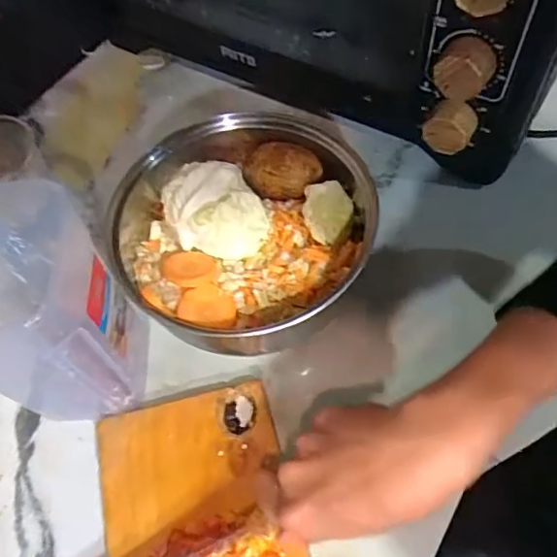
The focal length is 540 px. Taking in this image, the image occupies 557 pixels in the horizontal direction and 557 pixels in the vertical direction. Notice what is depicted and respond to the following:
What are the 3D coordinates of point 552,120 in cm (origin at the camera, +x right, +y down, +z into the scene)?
(31.7, -18.2, 62.5)

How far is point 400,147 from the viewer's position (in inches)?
21.09

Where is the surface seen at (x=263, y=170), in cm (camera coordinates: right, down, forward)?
(-1.2, -8.9, 44.4)

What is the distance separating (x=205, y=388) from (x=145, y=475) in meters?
0.080

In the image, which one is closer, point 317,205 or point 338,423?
point 338,423

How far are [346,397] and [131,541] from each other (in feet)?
0.617

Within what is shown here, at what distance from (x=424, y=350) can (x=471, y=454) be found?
5.96 inches

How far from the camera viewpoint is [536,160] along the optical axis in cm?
52.4

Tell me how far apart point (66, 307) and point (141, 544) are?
0.178 metres

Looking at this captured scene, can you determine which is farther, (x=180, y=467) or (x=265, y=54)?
(x=265, y=54)

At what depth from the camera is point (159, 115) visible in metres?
0.604

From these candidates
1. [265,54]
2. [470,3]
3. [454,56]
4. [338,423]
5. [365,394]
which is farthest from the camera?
[265,54]

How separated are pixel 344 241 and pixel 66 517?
29.7cm

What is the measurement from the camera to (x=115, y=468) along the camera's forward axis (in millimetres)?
395

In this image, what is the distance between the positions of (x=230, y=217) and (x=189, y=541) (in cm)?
23.1

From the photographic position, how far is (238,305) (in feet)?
1.348

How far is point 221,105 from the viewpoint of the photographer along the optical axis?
600 millimetres

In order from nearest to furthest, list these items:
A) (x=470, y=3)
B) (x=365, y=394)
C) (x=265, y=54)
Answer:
(x=470, y=3) → (x=365, y=394) → (x=265, y=54)

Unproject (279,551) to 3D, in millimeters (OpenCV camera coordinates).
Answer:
(1, 183, 363)

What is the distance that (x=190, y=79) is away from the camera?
60.7 cm

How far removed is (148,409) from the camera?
1.373ft

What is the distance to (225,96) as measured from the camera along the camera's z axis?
597mm

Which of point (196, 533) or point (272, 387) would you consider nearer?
point (196, 533)
